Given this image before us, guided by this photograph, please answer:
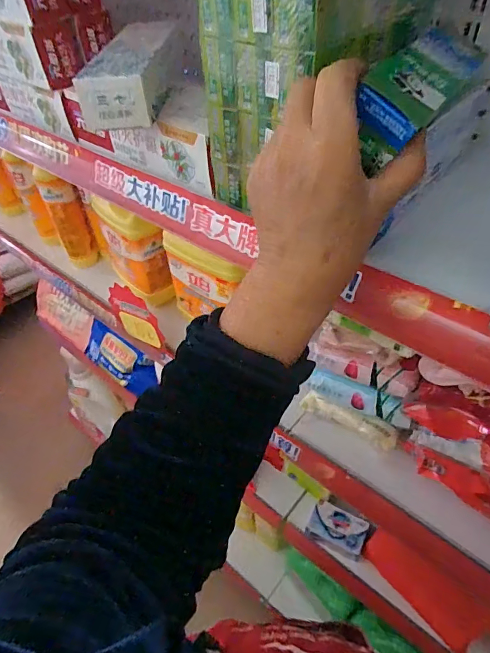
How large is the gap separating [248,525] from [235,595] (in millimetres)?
169

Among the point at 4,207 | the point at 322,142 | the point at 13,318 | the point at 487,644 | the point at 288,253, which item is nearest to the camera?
the point at 322,142

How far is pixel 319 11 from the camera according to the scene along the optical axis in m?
0.246

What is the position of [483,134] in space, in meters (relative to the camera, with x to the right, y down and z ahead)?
(0.264, -0.212, 0.468)

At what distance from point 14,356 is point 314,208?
75.09 inches

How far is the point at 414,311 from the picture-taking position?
30.1cm

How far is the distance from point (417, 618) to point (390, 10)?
79.2cm

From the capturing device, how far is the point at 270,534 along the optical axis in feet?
3.607

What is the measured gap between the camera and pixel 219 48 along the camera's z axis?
30.2 centimetres

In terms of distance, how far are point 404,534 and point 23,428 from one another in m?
1.801

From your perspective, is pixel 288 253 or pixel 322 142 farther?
pixel 288 253

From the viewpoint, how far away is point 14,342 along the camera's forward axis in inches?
72.20

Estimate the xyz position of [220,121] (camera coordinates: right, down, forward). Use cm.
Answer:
(-1.9, -16.5, 33.9)

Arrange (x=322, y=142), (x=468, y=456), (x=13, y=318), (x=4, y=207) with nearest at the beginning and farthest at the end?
(x=322, y=142), (x=468, y=456), (x=4, y=207), (x=13, y=318)

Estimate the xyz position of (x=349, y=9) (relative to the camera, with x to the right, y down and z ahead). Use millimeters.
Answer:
(66, -200, 266)

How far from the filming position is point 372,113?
0.237 meters

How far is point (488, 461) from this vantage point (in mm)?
449

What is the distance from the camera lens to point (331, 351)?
52.4 cm

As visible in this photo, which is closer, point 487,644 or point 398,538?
point 398,538

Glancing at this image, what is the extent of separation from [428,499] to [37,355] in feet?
5.844

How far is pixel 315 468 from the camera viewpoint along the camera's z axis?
53.9 cm

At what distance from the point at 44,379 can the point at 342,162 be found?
1.949m

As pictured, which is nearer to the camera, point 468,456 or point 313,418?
point 468,456
